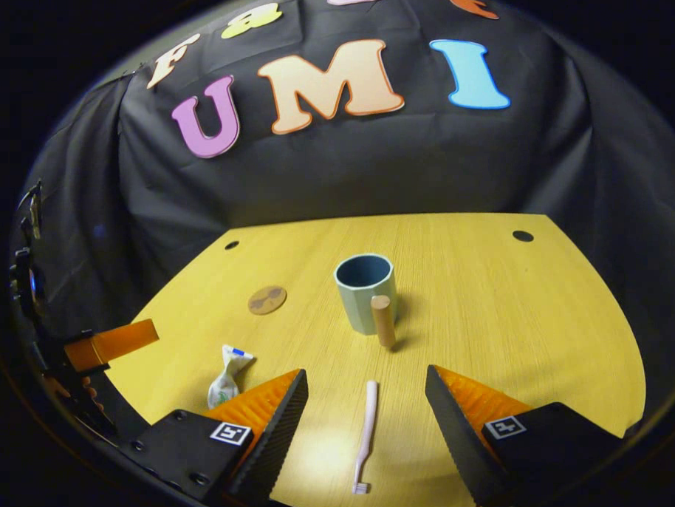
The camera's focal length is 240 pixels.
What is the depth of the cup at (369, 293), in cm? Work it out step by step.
True size ≈ 6.6 cm
Opposite edges: (341, 298), (394, 290)
Apparent size = √((394 - 341)² + (298 - 290)²) = 54 px
Distance = focal length · true size / apparent size = 240 · 6.6 / 54 = 29.3 cm
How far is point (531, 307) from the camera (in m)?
0.30
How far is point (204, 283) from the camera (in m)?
0.52
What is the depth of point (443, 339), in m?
0.29
